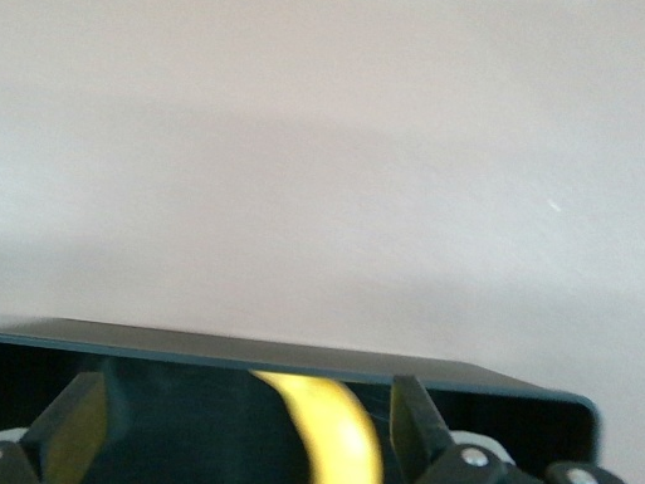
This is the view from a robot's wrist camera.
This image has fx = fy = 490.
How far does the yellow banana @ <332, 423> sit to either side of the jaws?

3.9 cm right

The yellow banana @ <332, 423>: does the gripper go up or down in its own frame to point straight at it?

down

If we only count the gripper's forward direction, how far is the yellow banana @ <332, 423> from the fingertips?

9.4 cm

